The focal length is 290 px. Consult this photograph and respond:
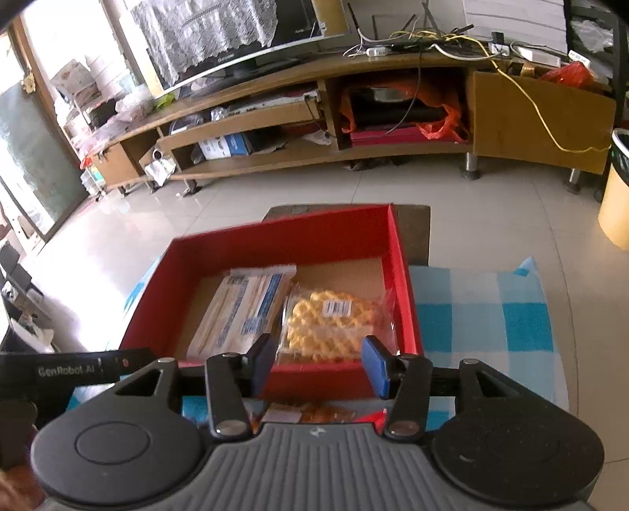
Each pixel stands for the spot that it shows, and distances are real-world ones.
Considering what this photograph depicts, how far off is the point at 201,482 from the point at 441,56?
2.661 ft

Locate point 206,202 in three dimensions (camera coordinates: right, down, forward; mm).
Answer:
(-446, -285, 1097)

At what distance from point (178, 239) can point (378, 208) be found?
0.831ft

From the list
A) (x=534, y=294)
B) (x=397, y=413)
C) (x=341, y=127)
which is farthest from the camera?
(x=341, y=127)

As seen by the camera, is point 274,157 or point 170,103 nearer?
point 274,157

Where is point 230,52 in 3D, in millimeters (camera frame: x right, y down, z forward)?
(-309, -789, 795)

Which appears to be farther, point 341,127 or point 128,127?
point 128,127

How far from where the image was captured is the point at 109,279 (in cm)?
98.0

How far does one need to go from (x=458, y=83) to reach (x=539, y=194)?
0.420 meters

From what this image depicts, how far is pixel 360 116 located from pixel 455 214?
0.381m

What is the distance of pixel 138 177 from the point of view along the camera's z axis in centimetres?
125.4

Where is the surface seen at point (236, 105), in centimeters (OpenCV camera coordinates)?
(-26.0, -54.2, 80.7)

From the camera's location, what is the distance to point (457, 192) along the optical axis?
2.517 feet

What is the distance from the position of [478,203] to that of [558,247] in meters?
0.262

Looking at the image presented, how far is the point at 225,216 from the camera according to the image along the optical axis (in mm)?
984

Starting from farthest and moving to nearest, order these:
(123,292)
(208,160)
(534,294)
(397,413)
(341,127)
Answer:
1. (208,160)
2. (123,292)
3. (341,127)
4. (534,294)
5. (397,413)

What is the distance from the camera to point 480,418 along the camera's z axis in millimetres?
54

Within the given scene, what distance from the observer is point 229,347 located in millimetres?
272

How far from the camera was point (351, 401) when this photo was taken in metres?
0.233

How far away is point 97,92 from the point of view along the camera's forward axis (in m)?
1.192

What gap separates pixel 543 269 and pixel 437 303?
0.483m

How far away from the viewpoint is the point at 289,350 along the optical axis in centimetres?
25.3

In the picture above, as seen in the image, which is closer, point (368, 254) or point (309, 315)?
point (309, 315)
